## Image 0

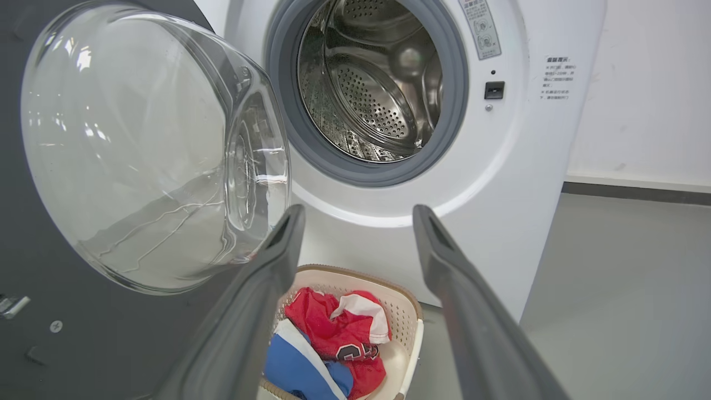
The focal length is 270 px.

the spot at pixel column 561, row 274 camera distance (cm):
65.5
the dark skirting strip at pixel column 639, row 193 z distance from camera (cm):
81.5
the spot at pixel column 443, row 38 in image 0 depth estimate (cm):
34.2
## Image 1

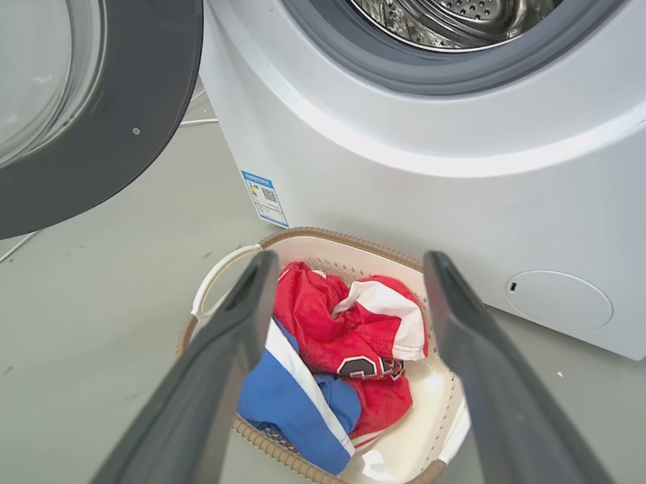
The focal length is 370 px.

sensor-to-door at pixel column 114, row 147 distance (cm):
40.1
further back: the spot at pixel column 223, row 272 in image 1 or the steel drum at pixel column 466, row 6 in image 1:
steel drum at pixel column 466, row 6 in image 1
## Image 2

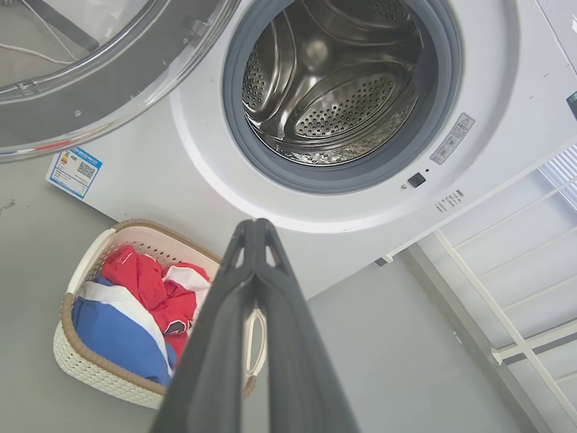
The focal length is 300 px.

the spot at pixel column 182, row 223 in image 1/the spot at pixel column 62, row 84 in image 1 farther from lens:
spot at pixel column 182, row 223 in image 1
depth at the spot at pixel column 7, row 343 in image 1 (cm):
65.6
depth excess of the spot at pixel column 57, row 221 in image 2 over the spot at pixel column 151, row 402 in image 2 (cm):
13.4
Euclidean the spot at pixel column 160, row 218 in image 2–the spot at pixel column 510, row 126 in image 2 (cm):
61.5
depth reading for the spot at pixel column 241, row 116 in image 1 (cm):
51.1
